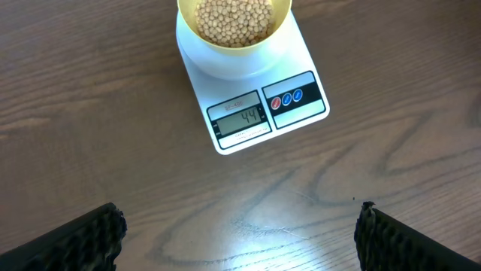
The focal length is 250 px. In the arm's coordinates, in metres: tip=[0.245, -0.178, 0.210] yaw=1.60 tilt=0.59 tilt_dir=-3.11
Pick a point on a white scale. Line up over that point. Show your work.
White scale: at (259, 104)
Going straight down, the gripper lands at: (241, 186)
Offset right in the picture ≈ 0.022 m
Offset up in the picture ≈ 0.100 m
Picture right, in the arm's axes = (cos(yaw), sin(yaw)) = (cos(1.60), sin(1.60)) = (-0.029, 1.000)
Picture up, in the arm's axes = (-sin(yaw), cos(yaw)) = (-1.000, -0.029)
Move = offset right · picture right + offset up · picture up = 0.022 · (-0.029, 1.000) + 0.100 · (-1.000, -0.029) = (-0.101, 0.019) m
Target = tip + move = (0.245, -0.178) + (-0.101, 0.019) = (0.144, -0.159) m
Length of the move = √((-0.101)² + 0.019²) = 0.103 m
Lined up to begin with (within 0.02 m)? 0.103 ≥ 0.02, so no
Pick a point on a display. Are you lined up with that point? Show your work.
Display: at (246, 117)
Going straight down, the gripper lands at: (241, 186)
Offset right in the picture ≈ 0.005 m
Offset up in the picture ≈ 0.084 m
Picture right, in the arm's axes = (cos(yaw), sin(yaw)) = (cos(1.60), sin(1.60)) = (-0.029, 1.000)
Picture up, in the arm's axes = (-sin(yaw), cos(yaw)) = (-1.000, -0.029)
Move = offset right · picture right + offset up · picture up = 0.005 · (-0.029, 1.000) + 0.084 · (-1.000, -0.029) = (-0.084, 0.003) m
Target = tip + move = (0.245, -0.178) + (-0.084, 0.003) = (0.161, -0.175) m
Length of the move = √((-0.084)² + 0.003²) = 0.084 m
Lined up (within 0.02 m)? 0.084 ≥ 0.02, so no
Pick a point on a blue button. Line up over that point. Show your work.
Blue button: at (297, 93)
Going straight down, the gripper lands at: (241, 186)
Offset right in the picture ≈ 0.069 m
Offset up in the picture ≈ 0.114 m
Picture right, in the arm's axes = (cos(yaw), sin(yaw)) = (cos(1.60), sin(1.60)) = (-0.029, 1.000)
Picture up, in the arm's axes = (-sin(yaw), cos(yaw)) = (-1.000, -0.029)
Move = offset right · picture right + offset up · picture up = 0.069 · (-0.029, 1.000) + 0.114 · (-1.000, -0.029) = (-0.116, 0.066) m
Target = tip + move = (0.245, -0.178) + (-0.116, 0.066) = (0.129, -0.112) m
Length of the move = √((-0.116)² + 0.066²) = 0.133 m
Lined up to begin with (within 0.02 m)? 0.133 ≥ 0.02, so no
